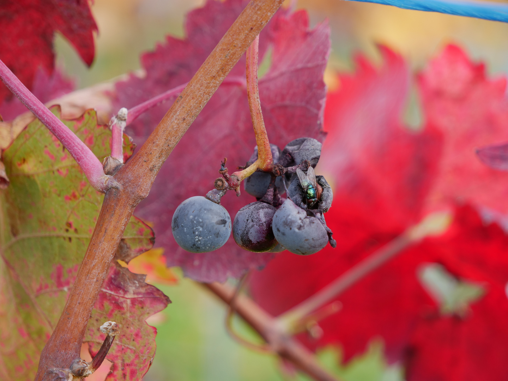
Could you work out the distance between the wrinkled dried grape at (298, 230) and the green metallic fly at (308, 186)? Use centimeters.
1.0 centimeters
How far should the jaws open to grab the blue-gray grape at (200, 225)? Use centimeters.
1.3 centimeters
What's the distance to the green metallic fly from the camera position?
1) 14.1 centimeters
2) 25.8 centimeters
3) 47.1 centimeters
1
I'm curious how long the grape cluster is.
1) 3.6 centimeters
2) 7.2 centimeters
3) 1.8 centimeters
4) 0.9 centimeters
1
